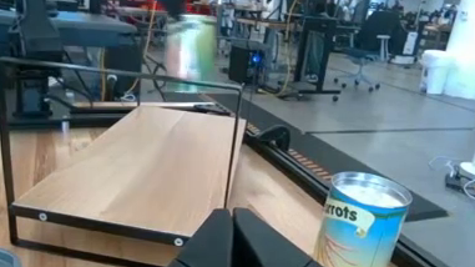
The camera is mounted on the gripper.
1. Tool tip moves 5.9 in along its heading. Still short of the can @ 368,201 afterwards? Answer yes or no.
Yes.
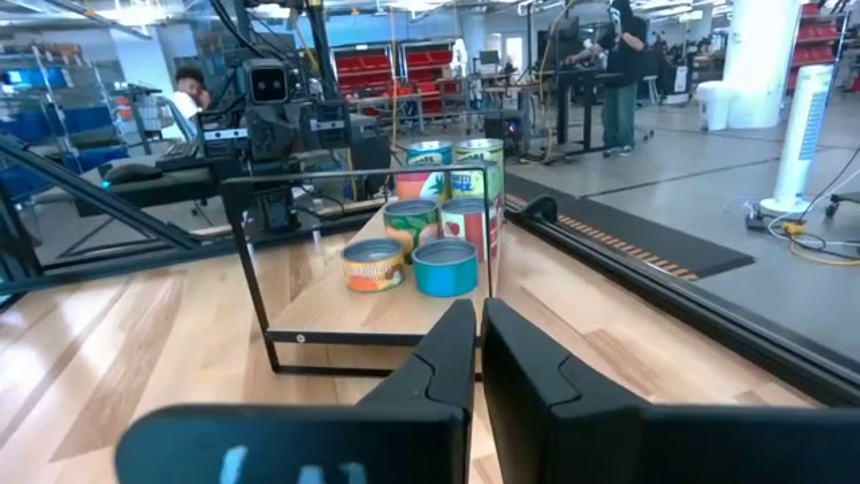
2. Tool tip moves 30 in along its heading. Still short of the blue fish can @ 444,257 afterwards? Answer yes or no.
No.
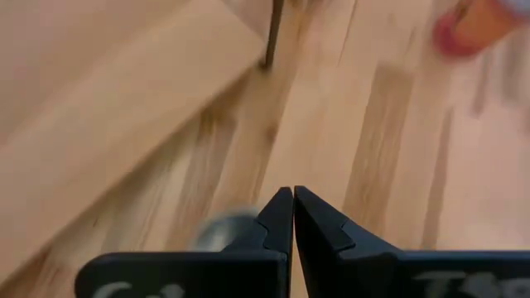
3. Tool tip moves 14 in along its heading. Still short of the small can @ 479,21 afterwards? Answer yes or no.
No.
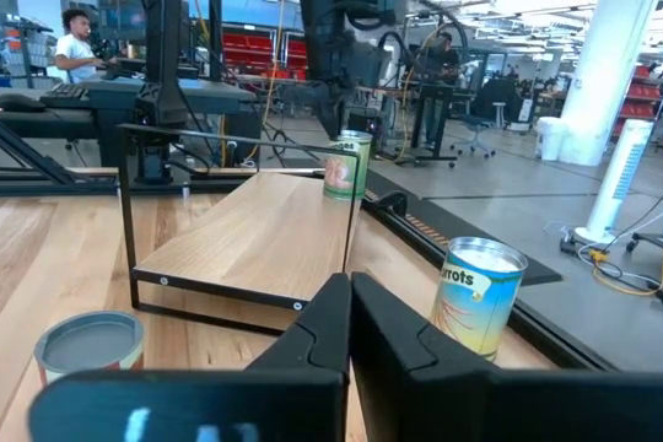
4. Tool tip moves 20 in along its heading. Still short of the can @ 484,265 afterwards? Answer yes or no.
No.
